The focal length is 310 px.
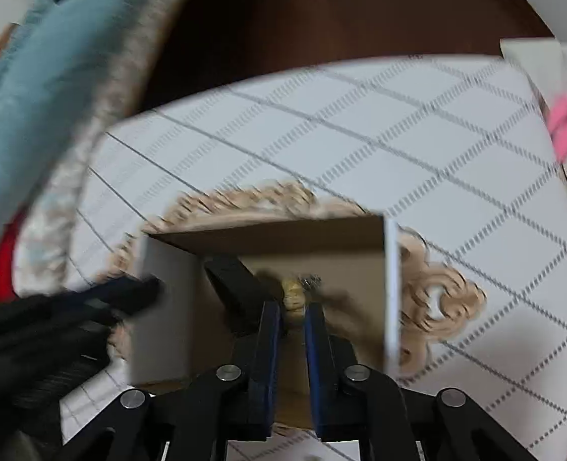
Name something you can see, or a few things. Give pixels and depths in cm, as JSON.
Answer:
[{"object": "beads", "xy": [294, 294], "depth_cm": 21.5}]

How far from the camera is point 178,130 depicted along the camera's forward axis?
331 mm

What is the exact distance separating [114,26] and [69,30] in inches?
3.53

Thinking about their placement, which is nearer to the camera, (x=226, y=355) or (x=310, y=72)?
(x=226, y=355)

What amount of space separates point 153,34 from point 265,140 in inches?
19.27

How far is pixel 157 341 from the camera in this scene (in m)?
0.213

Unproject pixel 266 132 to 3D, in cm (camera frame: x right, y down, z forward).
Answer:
(-1.7, -9.3, 28.5)

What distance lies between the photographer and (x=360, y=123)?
0.254 meters

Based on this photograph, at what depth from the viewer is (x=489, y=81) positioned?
0.221 meters

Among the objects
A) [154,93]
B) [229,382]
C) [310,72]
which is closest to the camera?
[229,382]

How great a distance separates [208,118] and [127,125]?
0.487 ft

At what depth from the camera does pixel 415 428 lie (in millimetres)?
62

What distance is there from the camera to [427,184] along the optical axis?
0.723 feet

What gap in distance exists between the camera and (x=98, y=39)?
0.389 metres

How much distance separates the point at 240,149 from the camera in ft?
0.950

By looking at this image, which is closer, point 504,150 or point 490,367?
point 490,367

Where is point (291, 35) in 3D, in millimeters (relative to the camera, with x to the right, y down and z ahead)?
(23, -673, 925)

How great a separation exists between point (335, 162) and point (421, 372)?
0.580 feet
